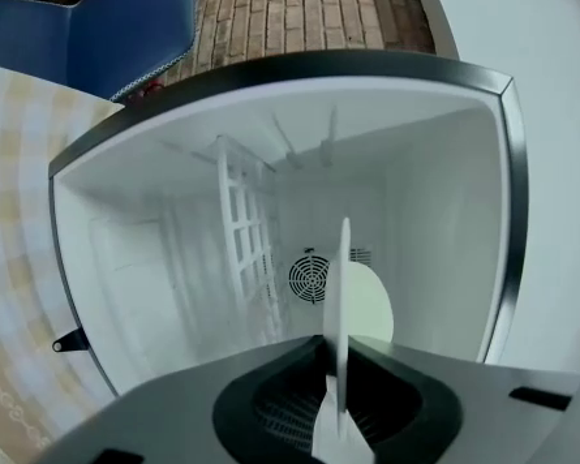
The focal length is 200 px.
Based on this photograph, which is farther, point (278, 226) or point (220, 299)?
point (220, 299)

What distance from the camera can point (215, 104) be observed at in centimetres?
10.9

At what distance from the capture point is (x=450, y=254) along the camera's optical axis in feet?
0.447

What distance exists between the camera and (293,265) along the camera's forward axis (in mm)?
312

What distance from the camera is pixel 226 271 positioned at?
1.115 feet

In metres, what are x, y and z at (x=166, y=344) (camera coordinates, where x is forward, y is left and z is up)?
(0.326, 0.245, -0.209)

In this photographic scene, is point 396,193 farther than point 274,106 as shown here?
Yes

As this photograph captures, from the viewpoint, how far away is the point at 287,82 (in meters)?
0.098

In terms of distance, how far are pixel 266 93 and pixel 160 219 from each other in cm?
31.7

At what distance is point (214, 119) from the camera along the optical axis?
12.2cm

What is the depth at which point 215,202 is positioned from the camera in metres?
0.334

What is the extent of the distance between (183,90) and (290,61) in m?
0.071

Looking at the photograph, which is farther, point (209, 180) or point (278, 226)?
point (278, 226)

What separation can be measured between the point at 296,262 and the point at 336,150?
18.3 cm

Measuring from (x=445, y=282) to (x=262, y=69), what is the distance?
0.222 metres

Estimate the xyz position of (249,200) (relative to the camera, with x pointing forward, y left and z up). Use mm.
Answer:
(200, 41, 32)

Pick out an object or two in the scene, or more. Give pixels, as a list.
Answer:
- plate (364, 304)

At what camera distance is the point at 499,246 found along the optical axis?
0.079m
